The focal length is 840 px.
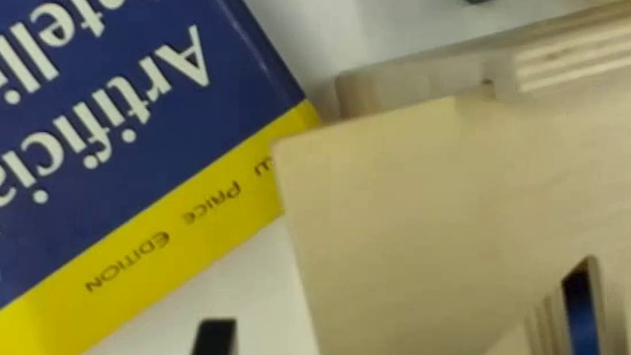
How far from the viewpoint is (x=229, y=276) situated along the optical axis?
0.302 m

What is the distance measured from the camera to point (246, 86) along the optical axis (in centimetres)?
24.6

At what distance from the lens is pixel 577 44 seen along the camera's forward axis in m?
0.157

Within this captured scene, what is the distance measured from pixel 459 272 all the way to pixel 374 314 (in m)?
0.020

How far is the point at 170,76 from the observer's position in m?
0.242

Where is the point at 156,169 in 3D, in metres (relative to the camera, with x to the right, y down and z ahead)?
(-0.046, -0.002, 0.244)

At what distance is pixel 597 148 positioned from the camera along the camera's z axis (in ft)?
0.570

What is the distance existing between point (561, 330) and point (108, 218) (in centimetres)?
13.0

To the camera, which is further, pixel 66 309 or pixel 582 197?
pixel 66 309

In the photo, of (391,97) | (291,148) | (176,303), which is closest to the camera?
(291,148)

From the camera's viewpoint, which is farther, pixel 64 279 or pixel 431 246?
pixel 64 279

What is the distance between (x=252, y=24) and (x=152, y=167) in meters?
0.050

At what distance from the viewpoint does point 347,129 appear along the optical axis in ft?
0.535

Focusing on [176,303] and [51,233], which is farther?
[176,303]

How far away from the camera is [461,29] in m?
0.311

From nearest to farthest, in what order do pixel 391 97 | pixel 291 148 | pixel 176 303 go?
pixel 291 148, pixel 391 97, pixel 176 303

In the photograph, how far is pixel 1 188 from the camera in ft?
0.773

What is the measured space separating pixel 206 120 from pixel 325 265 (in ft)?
0.301

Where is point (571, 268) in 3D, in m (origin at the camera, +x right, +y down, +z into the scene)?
(0.054, 0.019, 0.178)

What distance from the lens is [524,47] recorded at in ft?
0.512

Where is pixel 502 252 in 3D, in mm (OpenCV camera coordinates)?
(39, 16, 174)

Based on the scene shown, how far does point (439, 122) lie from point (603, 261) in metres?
0.048

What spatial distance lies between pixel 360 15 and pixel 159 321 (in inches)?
5.11
